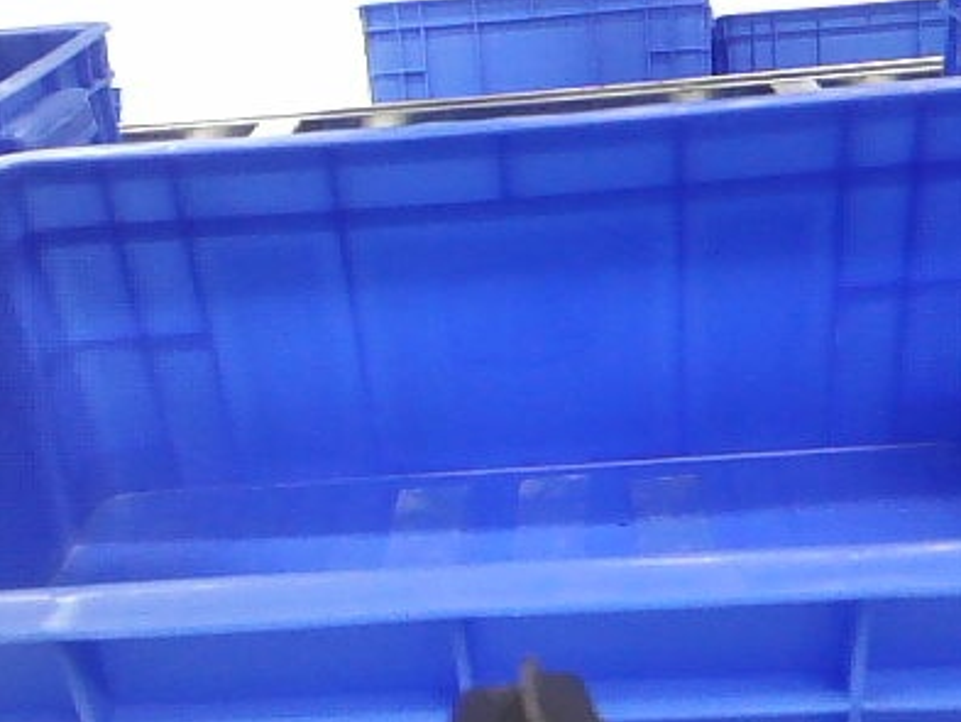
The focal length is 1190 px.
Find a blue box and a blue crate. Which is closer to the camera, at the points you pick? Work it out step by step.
Blue box: pixel (830, 35), depth: about 163.1 cm
Blue crate: pixel (639, 30), depth: about 138.5 cm
Compare the depths: 138.5 < 163.1
Closer: blue crate
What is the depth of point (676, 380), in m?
0.513
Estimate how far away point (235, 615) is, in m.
0.192
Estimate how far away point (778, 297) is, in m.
0.494
